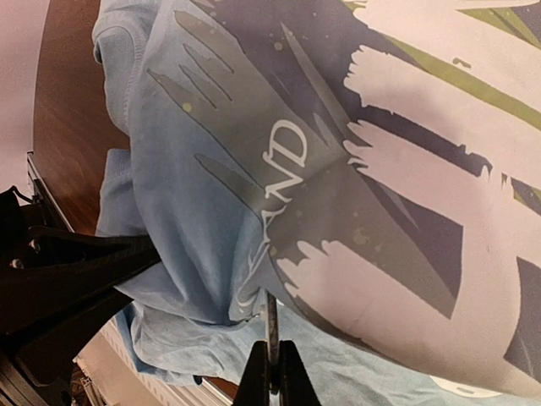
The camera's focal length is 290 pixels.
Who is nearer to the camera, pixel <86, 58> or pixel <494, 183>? Pixel <494, 183>
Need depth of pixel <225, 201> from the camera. 102mm
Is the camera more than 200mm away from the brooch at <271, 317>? No
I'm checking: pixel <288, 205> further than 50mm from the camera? Yes
